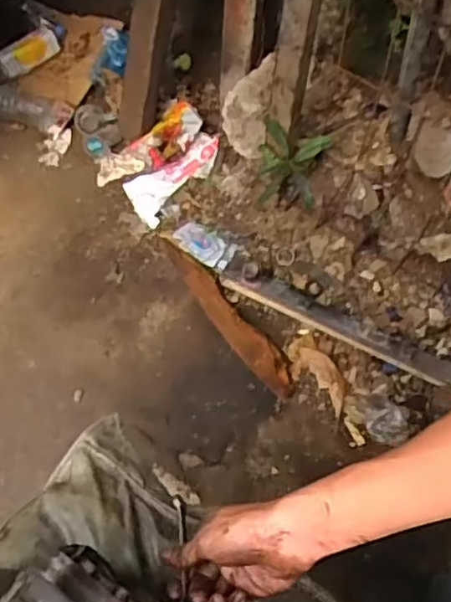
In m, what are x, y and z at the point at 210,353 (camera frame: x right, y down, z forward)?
(-0.031, 0.107, 1.318)

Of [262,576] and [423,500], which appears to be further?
[262,576]

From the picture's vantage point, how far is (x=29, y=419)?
1251mm

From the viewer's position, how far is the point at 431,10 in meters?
0.946

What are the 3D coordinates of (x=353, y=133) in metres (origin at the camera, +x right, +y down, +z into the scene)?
(0.249, -0.324, 1.276)

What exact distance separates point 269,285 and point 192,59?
663 mm

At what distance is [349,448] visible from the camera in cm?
123.5

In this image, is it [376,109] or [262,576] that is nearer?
[262,576]

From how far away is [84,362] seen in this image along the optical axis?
4.273 feet

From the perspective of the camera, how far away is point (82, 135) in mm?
1548

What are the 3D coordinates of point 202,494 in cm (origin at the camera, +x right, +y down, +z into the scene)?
(-4.1, 35.1, 117.5)

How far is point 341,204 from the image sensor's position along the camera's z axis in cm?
133.2

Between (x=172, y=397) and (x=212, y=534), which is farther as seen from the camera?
(x=172, y=397)

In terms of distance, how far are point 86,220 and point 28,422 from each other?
0.463 m

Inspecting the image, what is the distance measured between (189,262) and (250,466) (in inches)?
17.17

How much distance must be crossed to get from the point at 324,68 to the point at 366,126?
0.151 metres

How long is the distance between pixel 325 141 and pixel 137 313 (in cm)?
51.3

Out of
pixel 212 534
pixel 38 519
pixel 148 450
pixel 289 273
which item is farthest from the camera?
pixel 289 273

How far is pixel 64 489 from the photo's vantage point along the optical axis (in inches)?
26.67

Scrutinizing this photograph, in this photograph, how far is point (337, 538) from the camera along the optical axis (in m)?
0.469

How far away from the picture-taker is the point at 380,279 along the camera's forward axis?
1.321 metres

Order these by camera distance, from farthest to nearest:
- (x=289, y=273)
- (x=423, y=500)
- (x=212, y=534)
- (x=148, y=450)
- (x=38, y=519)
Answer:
(x=289, y=273) > (x=148, y=450) > (x=38, y=519) > (x=212, y=534) > (x=423, y=500)

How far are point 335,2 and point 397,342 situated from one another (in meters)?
0.657
